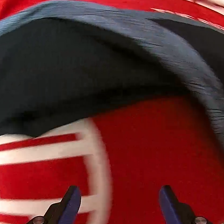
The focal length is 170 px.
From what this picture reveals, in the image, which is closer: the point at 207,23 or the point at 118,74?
the point at 118,74

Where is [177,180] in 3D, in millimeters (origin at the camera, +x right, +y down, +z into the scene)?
(63, 64, 140)

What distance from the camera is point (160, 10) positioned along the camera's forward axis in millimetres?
262

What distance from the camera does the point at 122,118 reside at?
0.155 metres

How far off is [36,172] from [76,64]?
115 millimetres

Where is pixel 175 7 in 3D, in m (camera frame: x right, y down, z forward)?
(0.127, -0.229, 0.283)

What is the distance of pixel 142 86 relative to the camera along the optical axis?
16.8 cm

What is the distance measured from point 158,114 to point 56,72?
0.372ft

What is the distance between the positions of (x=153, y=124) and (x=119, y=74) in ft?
0.201

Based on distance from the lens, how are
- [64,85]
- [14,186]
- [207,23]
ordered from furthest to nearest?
[207,23] > [64,85] > [14,186]

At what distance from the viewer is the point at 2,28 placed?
0.659 feet

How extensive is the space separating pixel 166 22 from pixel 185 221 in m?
0.273

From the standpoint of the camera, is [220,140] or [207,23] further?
[207,23]

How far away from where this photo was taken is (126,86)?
0.165m

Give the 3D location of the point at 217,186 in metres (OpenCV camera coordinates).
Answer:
(0.118, 0.078, 0.143)

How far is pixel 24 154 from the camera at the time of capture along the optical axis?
0.131 metres

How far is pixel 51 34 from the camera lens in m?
0.189

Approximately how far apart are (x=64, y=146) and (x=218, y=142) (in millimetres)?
168

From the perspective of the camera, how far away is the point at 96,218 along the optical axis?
11.8cm

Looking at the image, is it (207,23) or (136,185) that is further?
(207,23)

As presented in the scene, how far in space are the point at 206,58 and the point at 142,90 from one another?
0.429 ft

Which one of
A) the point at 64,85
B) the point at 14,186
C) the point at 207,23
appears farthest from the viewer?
the point at 207,23

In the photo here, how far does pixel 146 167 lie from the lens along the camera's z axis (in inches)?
5.53
